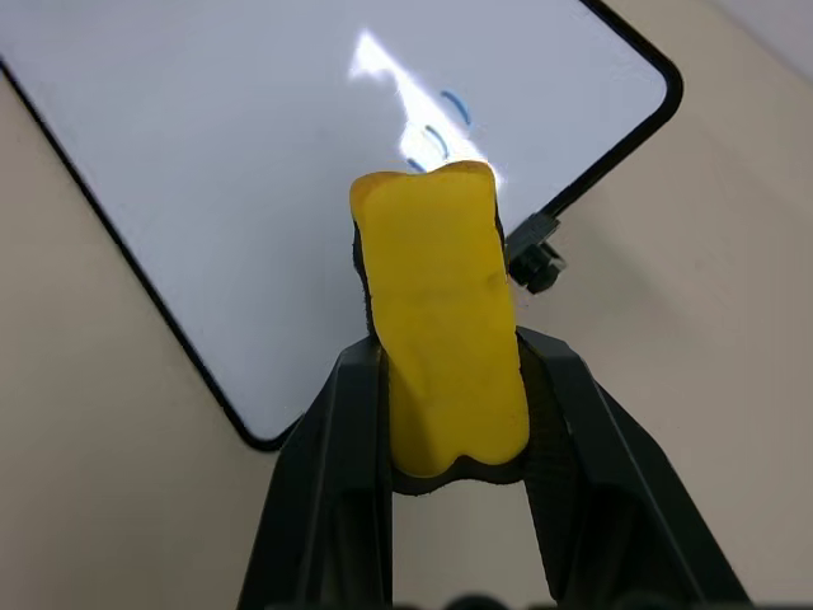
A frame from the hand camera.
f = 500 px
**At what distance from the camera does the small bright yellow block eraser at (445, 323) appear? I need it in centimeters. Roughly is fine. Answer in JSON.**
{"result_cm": 9}

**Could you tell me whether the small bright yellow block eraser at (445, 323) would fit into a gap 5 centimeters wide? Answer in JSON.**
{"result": true}

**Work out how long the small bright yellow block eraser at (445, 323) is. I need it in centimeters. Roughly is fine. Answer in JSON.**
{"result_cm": 5}

